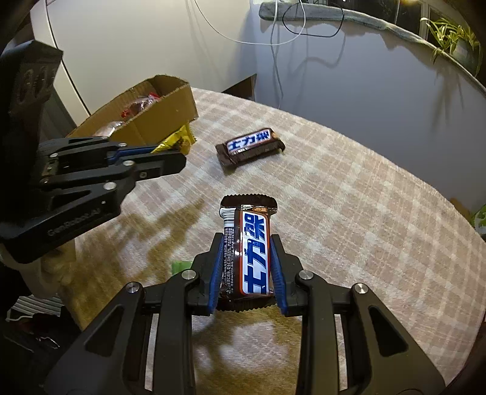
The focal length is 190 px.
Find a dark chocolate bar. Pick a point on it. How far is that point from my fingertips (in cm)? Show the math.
Where the fingertips would meet: at (246, 243), depth ≈ 12.9 cm
Dark chocolate bar: at (238, 150), depth ≈ 20.4 cm
Ahead = object depth − fingertip depth = 20.4 − 12.9 = 7.5 cm
Right of the fingertips ≈ -0.7 cm
Down from the fingertips ≈ -8.3 cm
Total distance = √(ahead² + right² + down²) = √(7.5² + (-0.7)² + (-8.3)²) = 11.2 cm
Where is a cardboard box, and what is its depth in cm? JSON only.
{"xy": [174, 110], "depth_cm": 24.4}
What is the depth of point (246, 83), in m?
0.71
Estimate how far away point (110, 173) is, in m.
0.09
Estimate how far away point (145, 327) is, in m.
0.06
